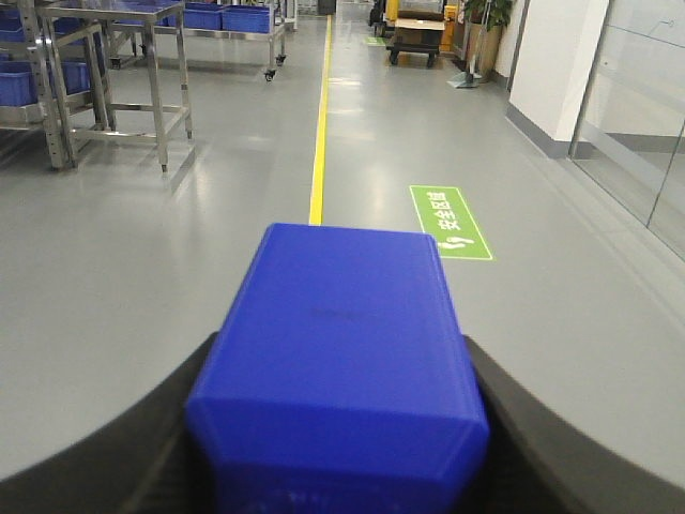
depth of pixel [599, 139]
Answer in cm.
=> 301.7
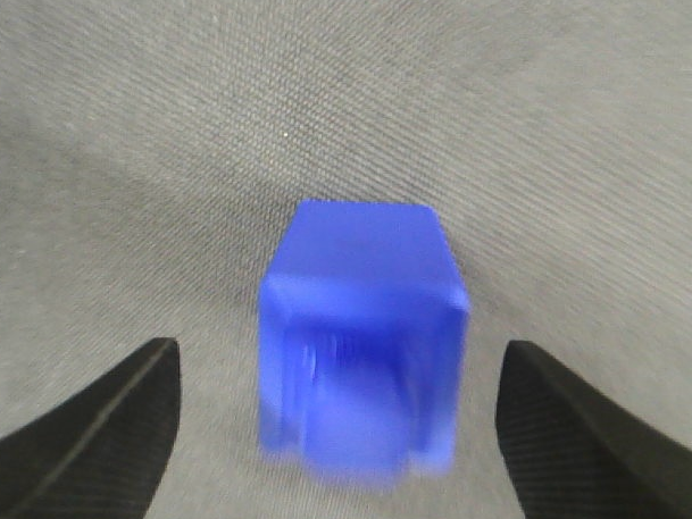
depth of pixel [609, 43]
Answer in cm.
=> 17.0
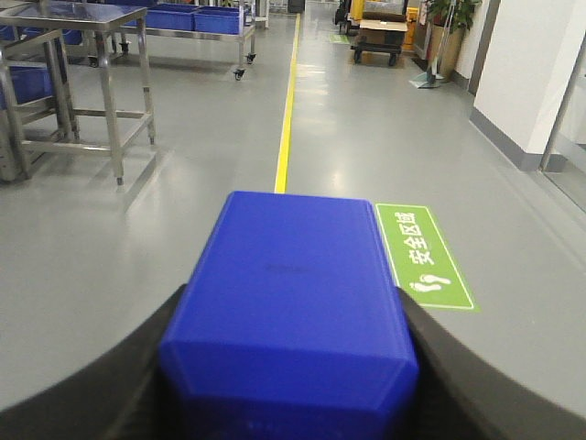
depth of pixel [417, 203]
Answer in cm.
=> 233.7
